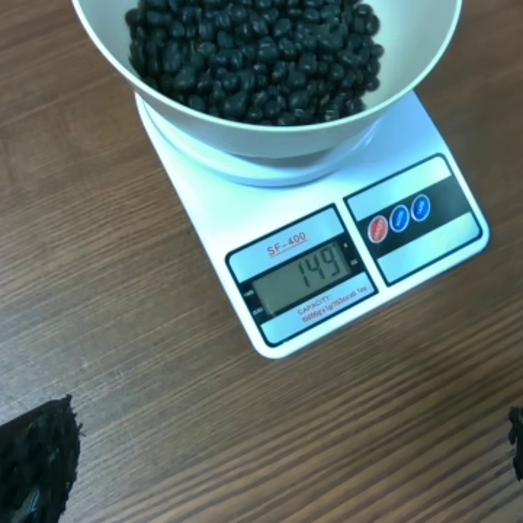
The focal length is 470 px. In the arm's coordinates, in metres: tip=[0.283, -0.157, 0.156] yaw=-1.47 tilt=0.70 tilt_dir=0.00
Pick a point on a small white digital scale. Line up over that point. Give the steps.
Small white digital scale: at (321, 246)
Where the gripper would land: (279, 395)
Offset right in the image ≈ 0.020 m
Offset up in the image ≈ 0.079 m
Image right, in the arm's axes = (cos(yaw), sin(yaw)) = (cos(-1.47), sin(-1.47)) = (0.101, -0.995)
Image up, in the arm's axes = (-sin(yaw), cos(yaw)) = (0.995, 0.101)
Move = offset right * image right + offset up * image up = 0.020 * (0.101, -0.995) + 0.079 * (0.995, 0.101) = (0.081, -0.012) m
Target = tip + move = (0.283, -0.157) + (0.081, -0.012) = (0.364, -0.169) m
Length of the move = sqrt(0.081^2 + (-0.012)^2) = 0.082 m
Lined up before moving (within 0.02 m)? 0.082 >= 0.02, so no
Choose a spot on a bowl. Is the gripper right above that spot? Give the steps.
Bowl: at (417, 22)
Where the gripper would land: (279, 395)
Offset right in the image ≈ 0.062 m
Offset up in the image ≈ 0.182 m
Image right, in the arm's axes = (cos(yaw), sin(yaw)) = (cos(-1.47), sin(-1.47)) = (0.101, -0.995)
Image up, in the arm's axes = (-sin(yaw), cos(yaw)) = (0.995, 0.101)
Move = offset right * image right + offset up * image up = 0.062 * (0.101, -0.995) + 0.182 * (0.995, 0.101) = (0.187, -0.043) m
Target = tip + move = (0.283, -0.157) + (0.187, -0.043) = (0.470, -0.200) m
Length of the move = sqrt(0.187^2 + (-0.043)^2) = 0.192 m
Lined up (within 0.02 m)? 0.192 >= 0.02, so no
